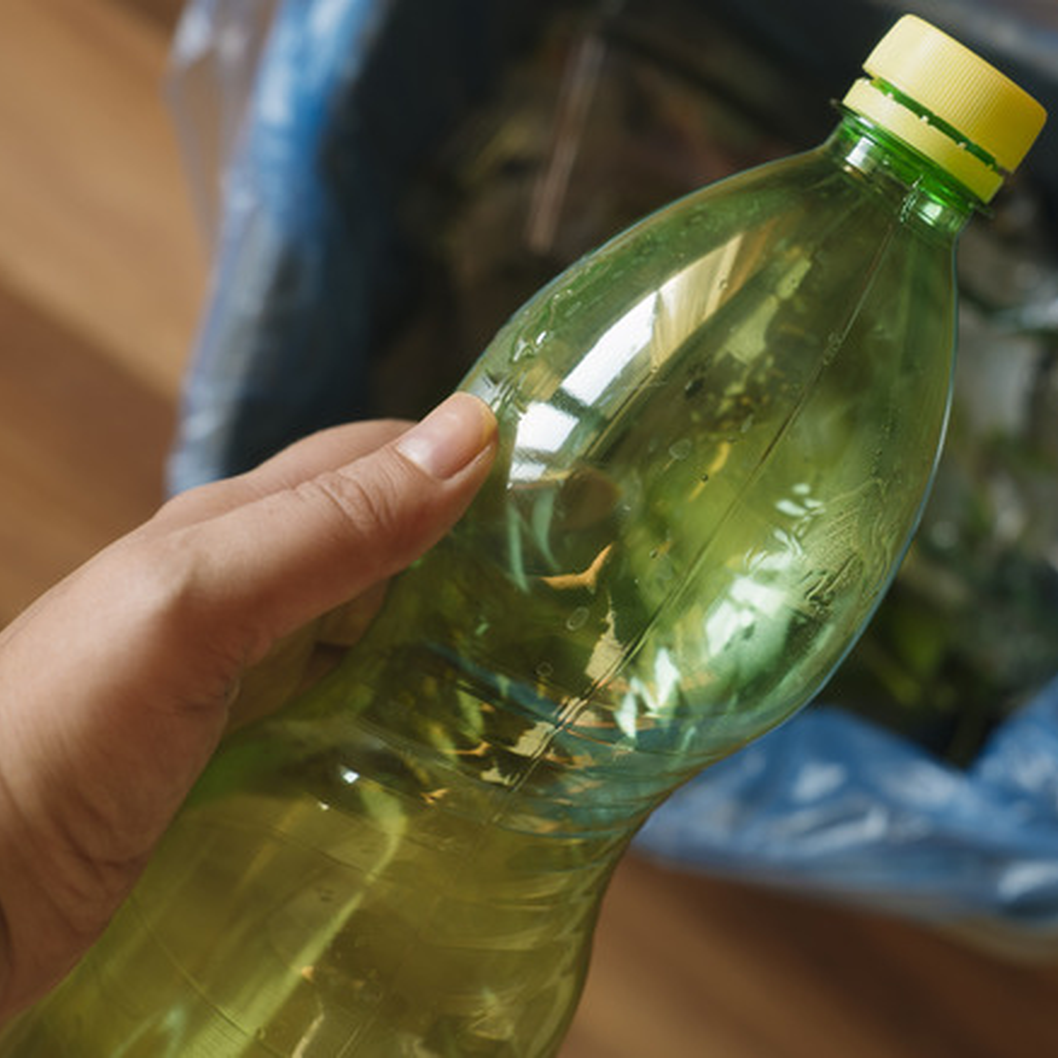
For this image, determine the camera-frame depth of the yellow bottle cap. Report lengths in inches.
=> 11.8
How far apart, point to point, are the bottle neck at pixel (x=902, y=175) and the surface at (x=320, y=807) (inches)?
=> 6.0
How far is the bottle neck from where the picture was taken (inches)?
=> 12.8
